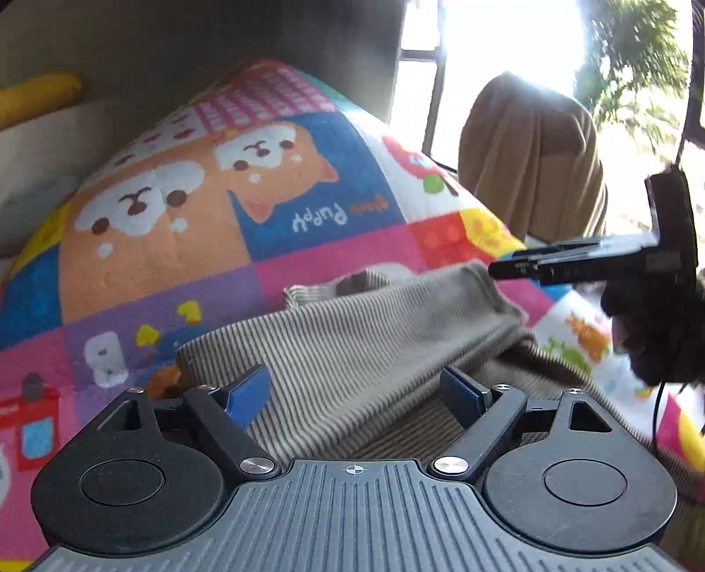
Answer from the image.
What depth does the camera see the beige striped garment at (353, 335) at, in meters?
approx. 0.249 meters
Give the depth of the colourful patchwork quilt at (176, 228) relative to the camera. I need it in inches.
approx. 11.1 inches
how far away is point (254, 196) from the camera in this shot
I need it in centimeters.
approx. 32.4 centimeters
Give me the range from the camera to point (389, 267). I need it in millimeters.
approx. 360 millimeters
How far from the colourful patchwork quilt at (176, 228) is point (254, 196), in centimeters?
approx. 8.8 centimeters
